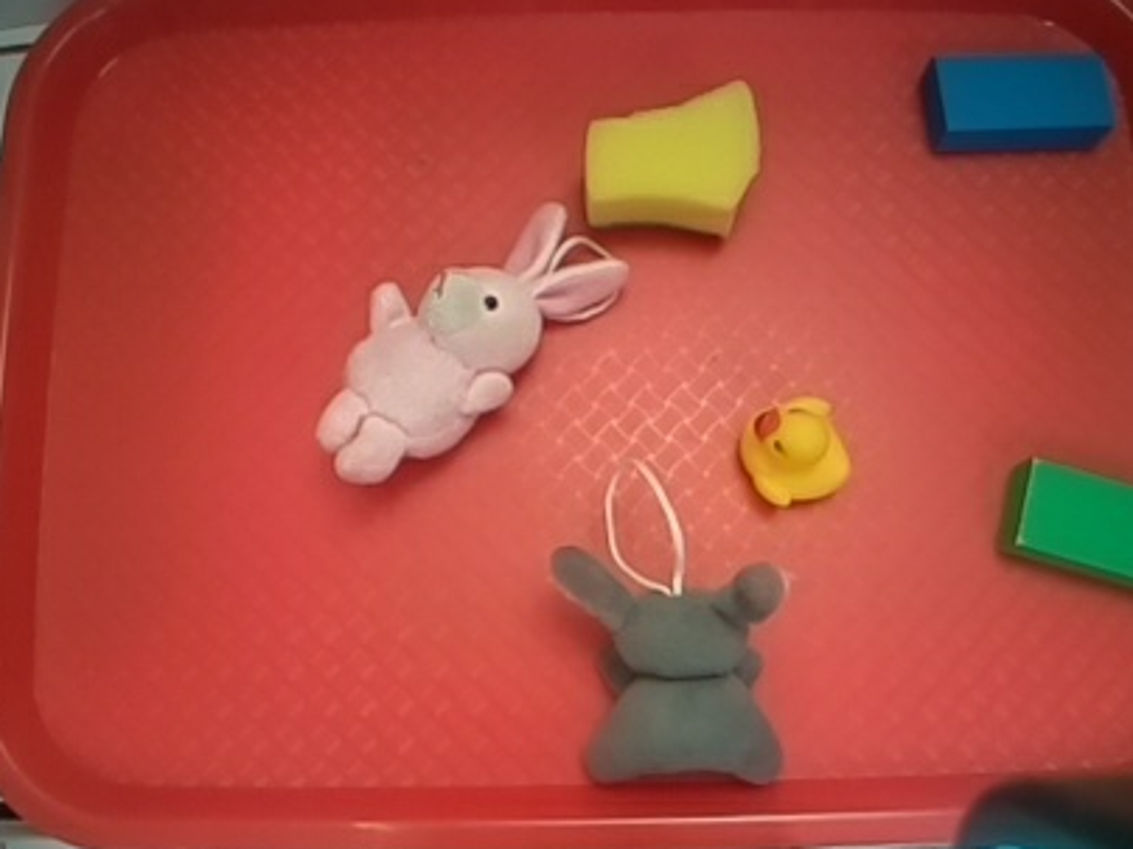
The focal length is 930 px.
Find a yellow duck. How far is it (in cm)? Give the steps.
Location: (792, 452)
Edge pixels: (775, 408), (810, 500)
Size in the image = sqrt((810 - 775)^2 + (500 - 408)^2) = 98 px
Real size: about 3.1 cm
Depth = focal length * real size / size in the image = 930 * 3.1 / 98 = 29.4 cm
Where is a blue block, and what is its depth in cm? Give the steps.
Location: (1022, 105)
Edge pixels: (926, 102), (1114, 102)
Size in the image = 1114 - 926 = 188 px
Real size: about 6.4 cm
Depth = focal length * real size / size in the image = 930 * 6.4 / 188 = 31.7 cm
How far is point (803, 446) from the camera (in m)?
0.276
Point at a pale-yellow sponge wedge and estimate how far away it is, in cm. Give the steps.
Location: (674, 161)
Edge pixels: (584, 161), (758, 161)
Size in the image = 758 - 584 = 174 px
Real size: about 5.3 cm
Depth = focal length * real size / size in the image = 930 * 5.3 / 174 = 28.3 cm
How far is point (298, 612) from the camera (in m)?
0.296
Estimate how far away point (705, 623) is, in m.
0.256
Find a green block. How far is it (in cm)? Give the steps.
Location: (1106, 525)
Edge pixels: (1095, 578), (1122, 481)
Size in the image = sqrt((1122 - 1095)^2 + (578 - 481)^2) = 101 px
Real size: about 3.2 cm
Depth = focal length * real size / size in the image = 930 * 3.2 / 101 = 29.5 cm
